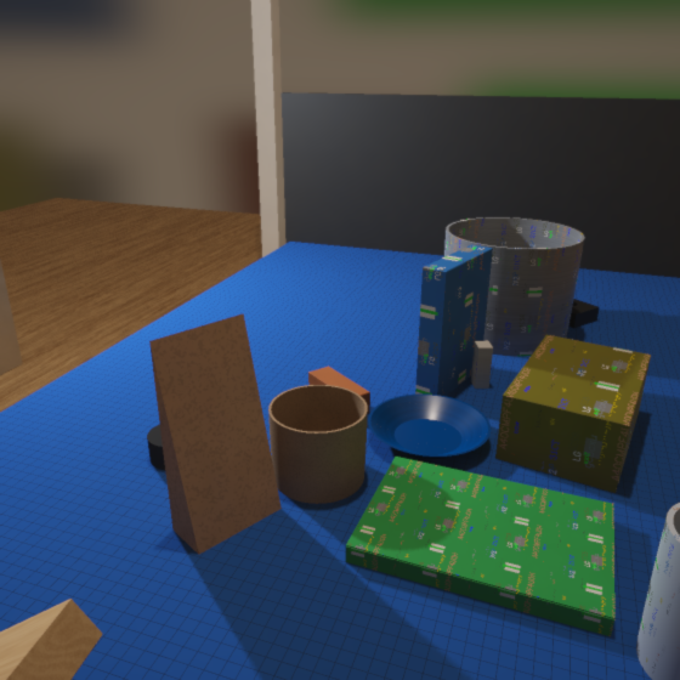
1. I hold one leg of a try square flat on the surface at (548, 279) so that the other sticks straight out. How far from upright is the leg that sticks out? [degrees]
89
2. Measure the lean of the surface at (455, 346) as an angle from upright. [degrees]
0
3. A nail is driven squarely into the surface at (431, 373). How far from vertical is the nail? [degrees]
90
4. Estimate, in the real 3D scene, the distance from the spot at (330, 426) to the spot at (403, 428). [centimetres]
10.3
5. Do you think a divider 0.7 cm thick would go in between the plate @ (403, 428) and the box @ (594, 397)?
yes
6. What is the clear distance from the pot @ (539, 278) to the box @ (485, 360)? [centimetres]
9.6
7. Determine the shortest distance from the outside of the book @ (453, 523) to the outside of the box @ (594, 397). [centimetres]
4.5
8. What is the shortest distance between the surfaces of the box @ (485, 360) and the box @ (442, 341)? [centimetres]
0.7
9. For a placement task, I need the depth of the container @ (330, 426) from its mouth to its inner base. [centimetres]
7.6
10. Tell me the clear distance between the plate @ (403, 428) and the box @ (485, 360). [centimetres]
8.0
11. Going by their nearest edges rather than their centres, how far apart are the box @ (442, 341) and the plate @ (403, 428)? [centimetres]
1.6
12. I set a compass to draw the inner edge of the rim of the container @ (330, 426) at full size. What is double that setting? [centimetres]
9.7
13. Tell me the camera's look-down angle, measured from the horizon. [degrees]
23
